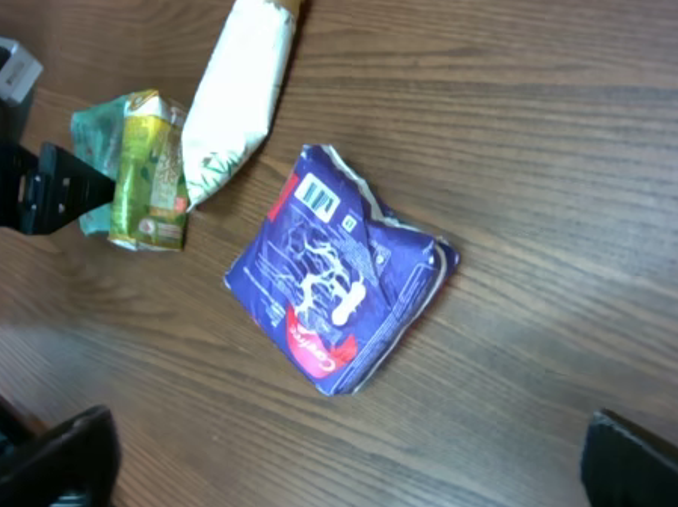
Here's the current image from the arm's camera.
**Work out how far the gripper fingertips are from the barcode label near (313, 192). Use meters.**
0.247 metres

**Please estimate the fingertips' distance from the purple packet near (337, 278). Use meters.**
0.220 metres

